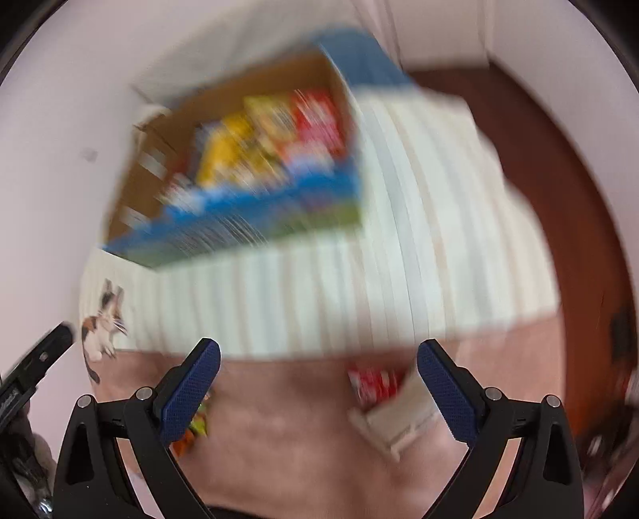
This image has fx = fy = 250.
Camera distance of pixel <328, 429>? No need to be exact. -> ~0.24 m
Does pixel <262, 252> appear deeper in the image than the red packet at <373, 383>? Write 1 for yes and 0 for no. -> 1
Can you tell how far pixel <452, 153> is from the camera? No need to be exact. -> ~0.27 m
